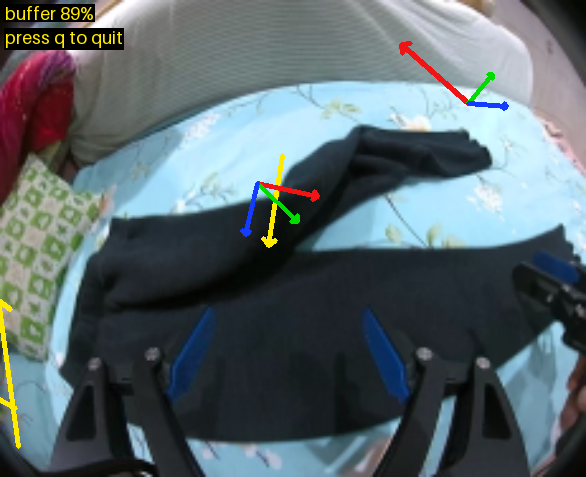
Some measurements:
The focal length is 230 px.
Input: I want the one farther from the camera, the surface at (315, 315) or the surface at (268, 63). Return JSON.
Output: {"value": "surface at (268, 63)"}
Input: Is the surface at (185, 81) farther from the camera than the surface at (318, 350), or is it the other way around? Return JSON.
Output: {"value": "surface at (185, 81)"}
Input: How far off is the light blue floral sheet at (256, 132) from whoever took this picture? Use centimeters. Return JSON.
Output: {"value_cm": 31.8}
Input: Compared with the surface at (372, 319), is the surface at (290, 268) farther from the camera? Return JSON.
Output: {"value": true}
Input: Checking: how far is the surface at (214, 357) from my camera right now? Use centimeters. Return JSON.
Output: {"value_cm": 17.4}
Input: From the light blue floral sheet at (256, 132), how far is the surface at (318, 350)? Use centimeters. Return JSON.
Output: {"value_cm": 30.9}
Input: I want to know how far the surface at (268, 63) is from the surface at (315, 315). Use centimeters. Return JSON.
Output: {"value_cm": 41.7}
